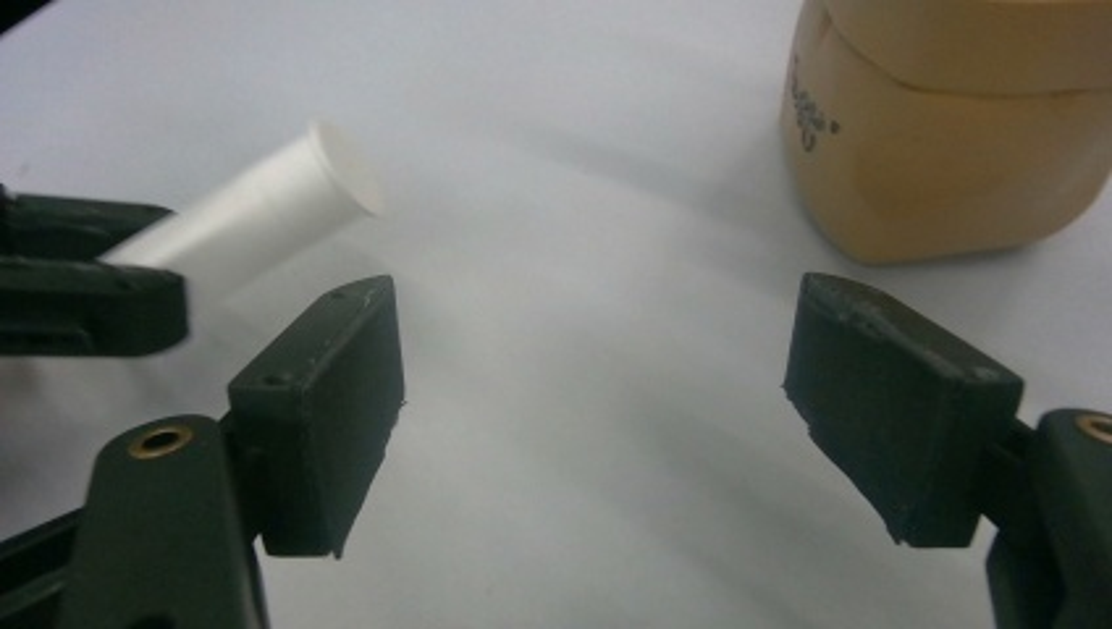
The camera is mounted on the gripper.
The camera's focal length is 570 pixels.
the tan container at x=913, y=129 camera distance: 113 mm
